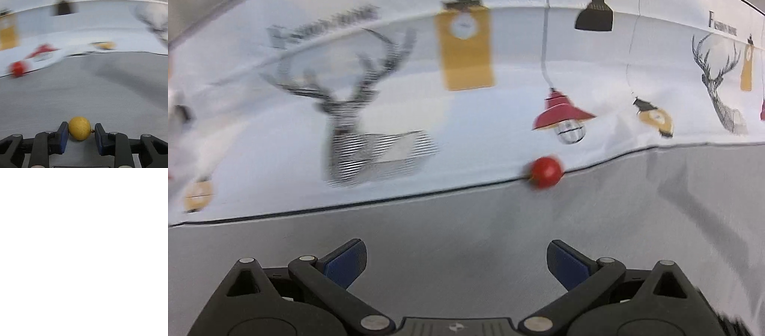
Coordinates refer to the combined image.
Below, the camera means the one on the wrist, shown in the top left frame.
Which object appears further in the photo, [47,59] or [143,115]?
[47,59]

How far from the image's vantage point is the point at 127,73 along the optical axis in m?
0.240

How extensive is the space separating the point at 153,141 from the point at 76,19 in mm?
365

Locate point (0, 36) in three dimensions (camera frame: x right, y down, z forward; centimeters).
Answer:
(-22.8, -13.3, 35.0)

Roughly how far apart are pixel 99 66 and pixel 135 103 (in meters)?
0.098

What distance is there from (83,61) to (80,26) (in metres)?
0.158

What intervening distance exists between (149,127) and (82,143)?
0.266 ft

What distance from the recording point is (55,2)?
0.347 m

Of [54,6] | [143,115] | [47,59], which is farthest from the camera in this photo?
[54,6]

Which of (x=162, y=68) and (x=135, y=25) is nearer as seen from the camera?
(x=162, y=68)

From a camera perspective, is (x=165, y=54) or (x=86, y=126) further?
(x=165, y=54)

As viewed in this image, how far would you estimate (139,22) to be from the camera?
1.315 feet

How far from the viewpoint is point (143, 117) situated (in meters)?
0.171

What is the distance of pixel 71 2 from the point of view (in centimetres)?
35.3

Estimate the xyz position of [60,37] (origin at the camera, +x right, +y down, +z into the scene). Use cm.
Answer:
(-6.1, -12.3, 37.6)

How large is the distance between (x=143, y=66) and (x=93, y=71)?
9.3 cm

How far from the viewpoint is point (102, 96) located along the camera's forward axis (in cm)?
20.5

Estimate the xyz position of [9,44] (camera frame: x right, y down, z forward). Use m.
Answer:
(-0.201, -0.110, 0.358)

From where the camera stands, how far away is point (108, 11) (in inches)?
14.86

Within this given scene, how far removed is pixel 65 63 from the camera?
10.75 inches

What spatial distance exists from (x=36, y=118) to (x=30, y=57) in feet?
0.607

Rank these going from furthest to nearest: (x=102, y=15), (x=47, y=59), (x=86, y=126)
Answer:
1. (x=102, y=15)
2. (x=47, y=59)
3. (x=86, y=126)

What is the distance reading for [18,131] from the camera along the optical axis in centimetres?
15.9
